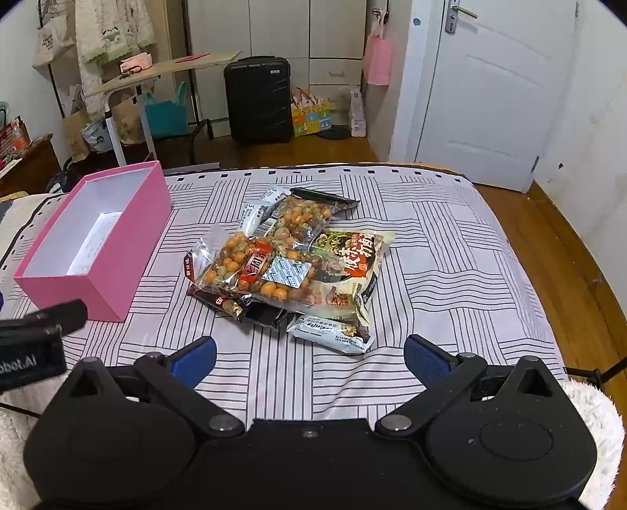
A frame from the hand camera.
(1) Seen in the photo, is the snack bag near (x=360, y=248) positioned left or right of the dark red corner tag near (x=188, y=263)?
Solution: right
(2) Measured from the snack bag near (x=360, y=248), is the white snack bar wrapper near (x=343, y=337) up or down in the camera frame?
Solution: down
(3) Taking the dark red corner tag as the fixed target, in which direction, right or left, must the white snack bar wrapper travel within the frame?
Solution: left
